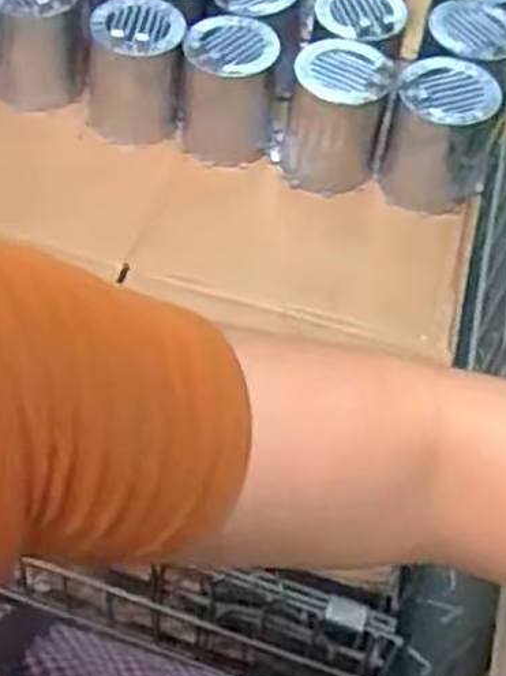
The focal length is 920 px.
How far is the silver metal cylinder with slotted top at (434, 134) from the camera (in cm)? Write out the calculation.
Endpoints: (457, 59), (425, 212)
True span: about 14.3 cm
Span in the image = sqrt((457 - 425)^2 + (212 - 59)^2) = 156 px
Distance from the camera = focal length * true span / span in the image = 920 * 14.3 / 156 = 84.3 cm
